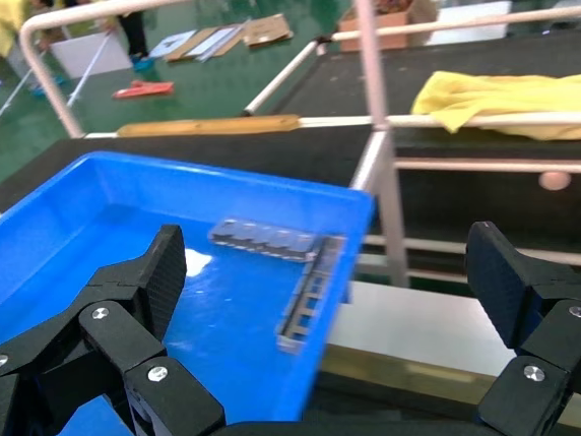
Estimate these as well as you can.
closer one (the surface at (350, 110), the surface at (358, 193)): The surface at (358, 193)
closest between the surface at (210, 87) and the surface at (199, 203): The surface at (199, 203)
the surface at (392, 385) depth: 57.2 cm
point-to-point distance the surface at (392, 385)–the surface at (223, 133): 46.9 cm
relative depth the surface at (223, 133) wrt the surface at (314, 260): 31.1 cm
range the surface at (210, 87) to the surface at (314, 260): 326.5 cm
